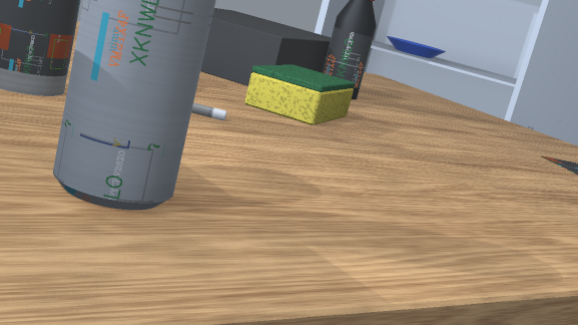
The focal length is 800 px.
From the camera's point of view, which is nearer: the bottle at pixel column 352, row 38 or the sponge at pixel column 299, row 93?
=> The sponge.
Work out how far the jar at pixel column 135, row 69 is from the camera's viewpoint.
=> About 36.0cm.
Give me the depth of the point at column 365, row 59.
=> About 100.3cm.
Is it the point at column 217, row 321 or the point at column 3, row 77 that's closer to the camera?
=> The point at column 217, row 321.
